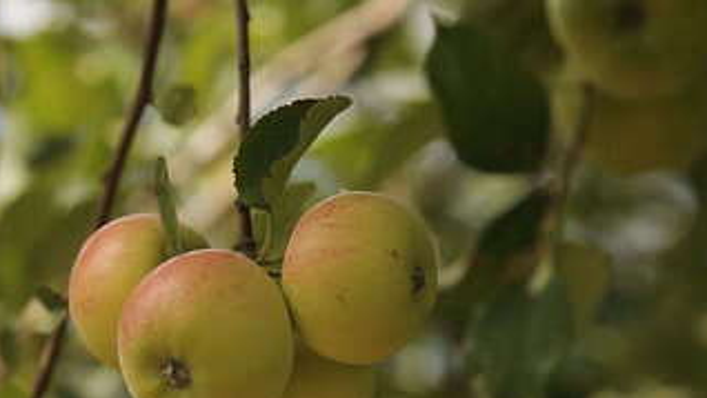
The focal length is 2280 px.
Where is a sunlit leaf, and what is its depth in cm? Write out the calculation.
Position in the image: (519, 341)
Opposite edges: (492, 396), (552, 279)
Apparent size = √((552 - 492)² + (396 - 279)²) = 131 px
True size ≈ 5.1 cm
Distance = focal length · true size / apparent size = 2280 · 5.1 / 131 = 88.8 cm
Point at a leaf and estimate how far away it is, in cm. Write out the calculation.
Position in the image: (488, 101)
Opposite edges: (441, 25), (530, 170)
Apparent size = √((530 - 441)² + (170 - 25)²) = 170 px
True size ≈ 6.6 cm
Distance = focal length · true size / apparent size = 2280 · 6.6 / 170 = 88.5 cm
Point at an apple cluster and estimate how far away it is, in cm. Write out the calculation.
Position in the image: (259, 321)
Opposite edges: (81, 334), (432, 303)
Apparent size = √((432 - 81)² + (334 - 303)²) = 352 px
True size ≈ 10.9 cm
Distance = focal length · true size / apparent size = 2280 · 10.9 / 352 = 70.6 cm
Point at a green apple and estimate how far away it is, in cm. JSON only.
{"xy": [205, 343], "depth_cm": 68.5}
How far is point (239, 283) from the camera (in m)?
0.691
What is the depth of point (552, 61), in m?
0.999
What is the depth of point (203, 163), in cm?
116.1
